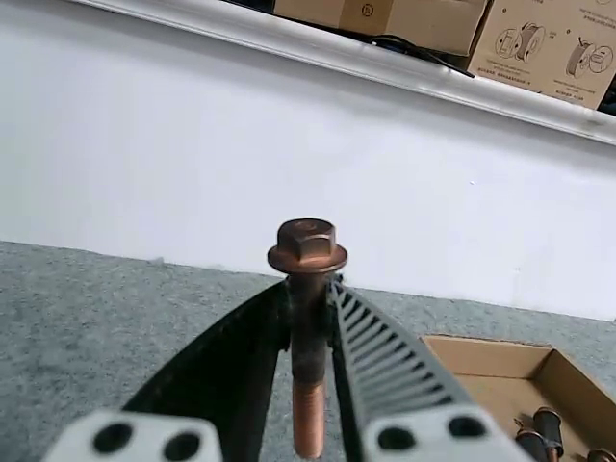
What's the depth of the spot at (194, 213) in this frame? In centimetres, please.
Around 46.6 centimetres.
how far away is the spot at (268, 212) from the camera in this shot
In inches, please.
About 18.9 inches.
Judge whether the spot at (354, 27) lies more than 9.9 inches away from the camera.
yes
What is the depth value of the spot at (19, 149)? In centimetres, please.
About 41.4 centimetres.
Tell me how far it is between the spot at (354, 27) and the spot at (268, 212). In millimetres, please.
204 millimetres or so.
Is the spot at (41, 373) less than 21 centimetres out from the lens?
no
